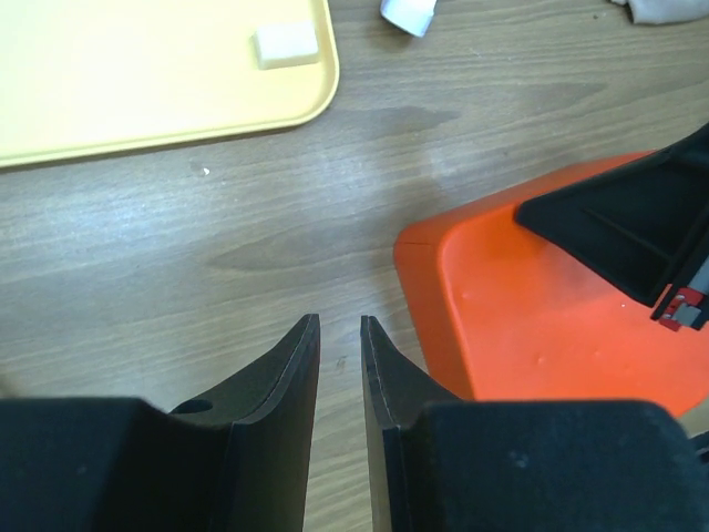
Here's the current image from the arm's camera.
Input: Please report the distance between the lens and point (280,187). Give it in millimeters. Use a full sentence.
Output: From the viewpoint of this photo, point (280,187) is 269 millimeters away.
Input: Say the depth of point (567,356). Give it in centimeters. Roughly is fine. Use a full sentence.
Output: Point (567,356) sits 26 centimeters from the camera.
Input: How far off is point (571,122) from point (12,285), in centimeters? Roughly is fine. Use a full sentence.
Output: A string stretched from point (12,285) to point (571,122) would measure 38 centimeters.
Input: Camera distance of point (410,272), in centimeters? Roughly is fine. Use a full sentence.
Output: Point (410,272) has a depth from the camera of 27 centimeters.
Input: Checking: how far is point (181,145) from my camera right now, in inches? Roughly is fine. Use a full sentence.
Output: Point (181,145) has a depth from the camera of 10 inches.
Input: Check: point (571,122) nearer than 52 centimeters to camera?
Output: Yes
